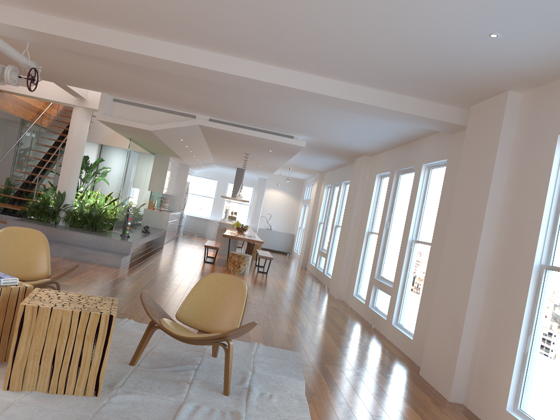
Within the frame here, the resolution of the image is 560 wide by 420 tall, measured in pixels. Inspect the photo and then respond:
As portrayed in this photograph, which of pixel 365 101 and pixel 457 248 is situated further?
pixel 365 101

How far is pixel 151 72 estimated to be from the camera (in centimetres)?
581

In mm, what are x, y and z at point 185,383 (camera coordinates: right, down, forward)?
(-673, 1235, 3461)

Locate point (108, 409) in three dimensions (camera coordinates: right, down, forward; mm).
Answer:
(-1006, 1173, 2846)

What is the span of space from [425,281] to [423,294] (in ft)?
0.50

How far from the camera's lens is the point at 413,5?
308cm

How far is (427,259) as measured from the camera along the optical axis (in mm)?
5807

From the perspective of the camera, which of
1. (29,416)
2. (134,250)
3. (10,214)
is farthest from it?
(134,250)

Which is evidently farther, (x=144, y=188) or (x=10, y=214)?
(x=144, y=188)

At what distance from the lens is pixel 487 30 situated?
3.23 m

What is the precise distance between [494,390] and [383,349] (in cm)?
196

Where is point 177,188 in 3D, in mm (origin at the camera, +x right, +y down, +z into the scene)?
(-3205, -658, 15159)

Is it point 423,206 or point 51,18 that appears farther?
point 423,206

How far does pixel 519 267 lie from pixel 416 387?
4.90ft

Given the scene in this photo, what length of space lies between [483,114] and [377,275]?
11.1ft

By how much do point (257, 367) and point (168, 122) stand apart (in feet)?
16.7

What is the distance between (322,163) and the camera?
37.7 feet

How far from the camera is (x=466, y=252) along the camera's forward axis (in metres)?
4.48

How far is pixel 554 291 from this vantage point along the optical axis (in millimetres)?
3509

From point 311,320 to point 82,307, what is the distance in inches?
159

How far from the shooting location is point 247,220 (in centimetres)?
1805

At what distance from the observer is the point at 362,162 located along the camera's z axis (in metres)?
9.00

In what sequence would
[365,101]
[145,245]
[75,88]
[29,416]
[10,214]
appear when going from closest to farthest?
[29,416]
[365,101]
[75,88]
[10,214]
[145,245]
